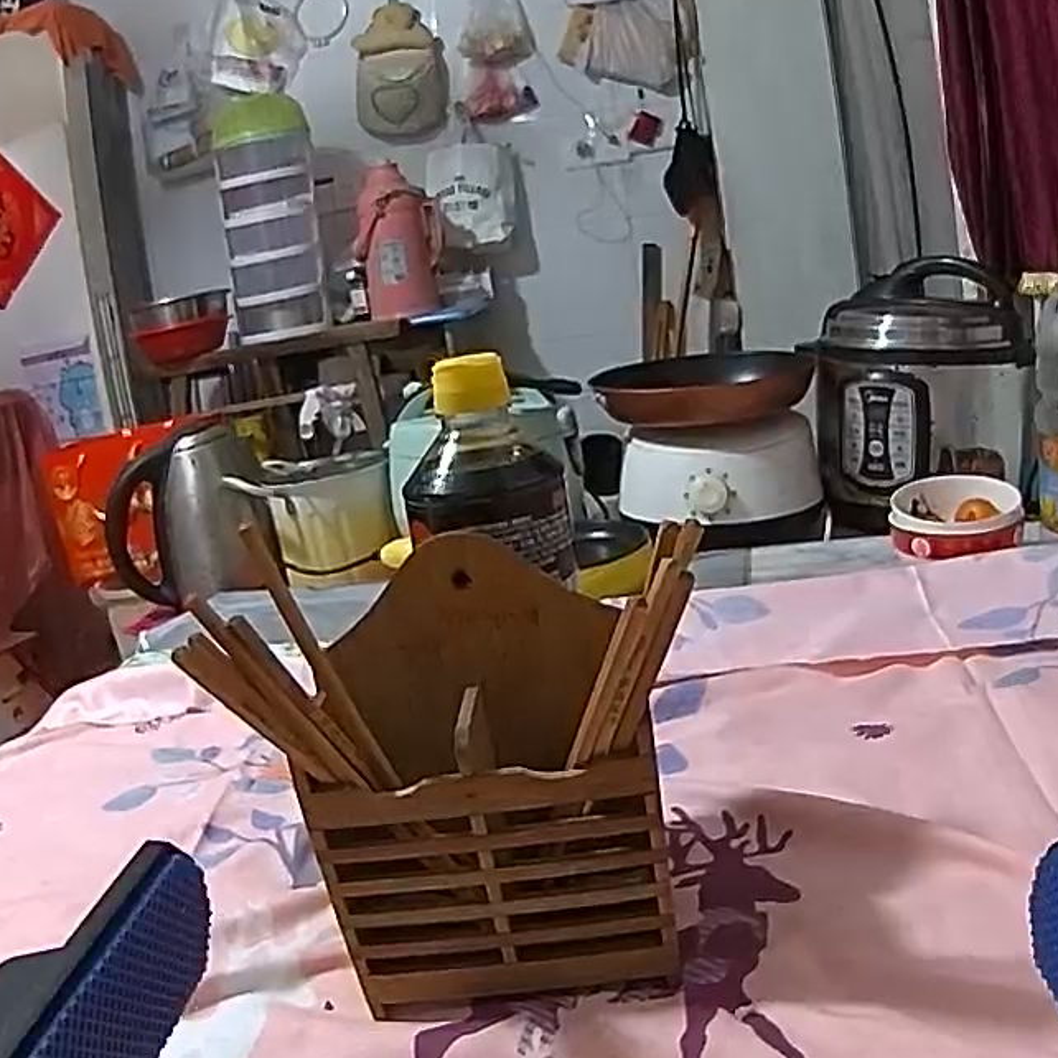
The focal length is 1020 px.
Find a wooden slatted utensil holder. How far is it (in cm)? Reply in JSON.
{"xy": [514, 870], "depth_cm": 39.5}
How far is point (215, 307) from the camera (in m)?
2.213
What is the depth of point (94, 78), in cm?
225.1
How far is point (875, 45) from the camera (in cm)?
218.1
